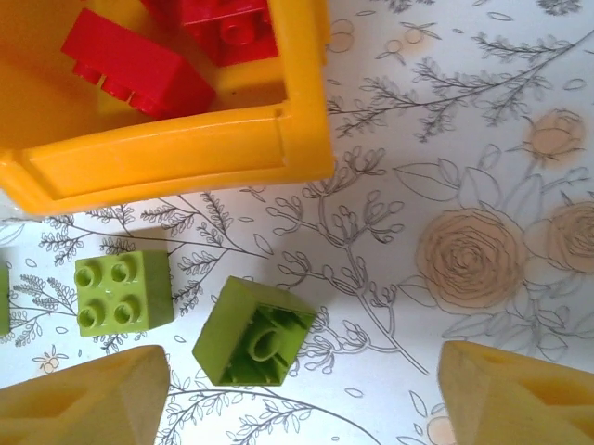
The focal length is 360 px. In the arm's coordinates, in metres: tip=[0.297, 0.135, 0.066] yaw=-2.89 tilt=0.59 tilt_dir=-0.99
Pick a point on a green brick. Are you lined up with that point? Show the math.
Green brick: pixel (256, 326)
Spot straight below the gripper: (331, 326)
Offset right in the image: about -0.022 m
Offset up in the image: about 0.005 m
Image right, in the arm's axes = (cos(yaw), sin(yaw)) = (cos(-2.89), sin(-2.89)) = (-0.969, -0.249)
Image up, in the arm's axes = (-sin(yaw), cos(yaw)) = (0.249, -0.969)
Move = offset right * image right + offset up * image up = -0.022 * (-0.969, -0.249) + 0.005 * (0.249, -0.969) = (0.023, 0.001) m
Goal = tip + move = (0.297, 0.135) + (0.023, 0.001) = (0.320, 0.136) m
Distance to move = sqrt(0.023^2 + 0.001^2) = 0.023 m
Lined up (within 0.02 m)? 0.023 >= 0.02, so no
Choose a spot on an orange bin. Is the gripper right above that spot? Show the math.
Orange bin: pixel (79, 150)
Spot straight below the gripper: (331, 326)
Offset right in the image: about -0.076 m
Offset up in the image: about 0.064 m
Image right, in the arm's axes = (cos(yaw), sin(yaw)) = (cos(-2.89), sin(-2.89)) = (-0.969, -0.249)
Image up, in the arm's axes = (-sin(yaw), cos(yaw)) = (0.249, -0.969)
Move = offset right * image right + offset up * image up = -0.076 * (-0.969, -0.249) + 0.064 * (0.249, -0.969) = (0.090, -0.043) m
Goal = tip + move = (0.297, 0.135) + (0.090, -0.043) = (0.387, 0.092) m
Distance to move = sqrt(0.090^2 + (-0.043)^2) = 0.100 m
Lined up (within 0.02 m)? 0.100 >= 0.02, so no
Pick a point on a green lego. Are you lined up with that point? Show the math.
Green lego: pixel (5, 324)
Spot straight below the gripper: (331, 326)
Offset right in the image: about -0.158 m
Offset up in the image: about -0.002 m
Image right, in the arm's axes = (cos(yaw), sin(yaw)) = (cos(-2.89), sin(-2.89)) = (-0.969, -0.249)
Image up, in the arm's axes = (-sin(yaw), cos(yaw)) = (0.249, -0.969)
Move = offset right * image right + offset up * image up = -0.158 * (-0.969, -0.249) + (-0.002) * (0.249, -0.969) = (0.153, 0.041) m
Goal = tip + move = (0.297, 0.135) + (0.153, 0.041) = (0.450, 0.176) m
Distance to move = sqrt(0.153^2 + 0.041^2) = 0.158 m
Lined up (within 0.02 m)? 0.158 >= 0.02, so no
